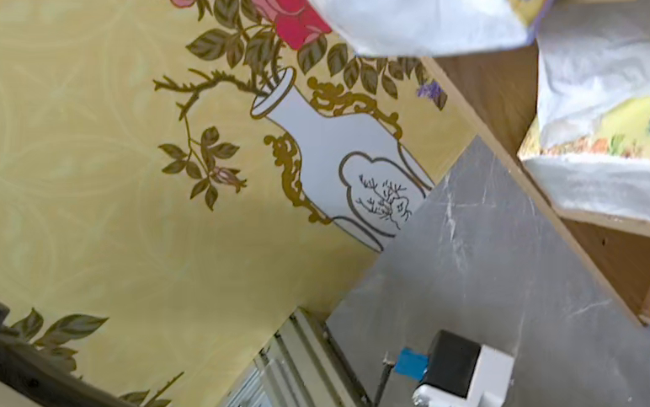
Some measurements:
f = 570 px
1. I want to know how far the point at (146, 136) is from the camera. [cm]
The point at (146, 136) sits about 63.9 centimeters away.
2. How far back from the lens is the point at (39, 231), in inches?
It's roughly 25.2 inches from the lens.
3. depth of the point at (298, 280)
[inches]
Maybe 29.4 inches.
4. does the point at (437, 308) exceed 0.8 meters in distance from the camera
No.
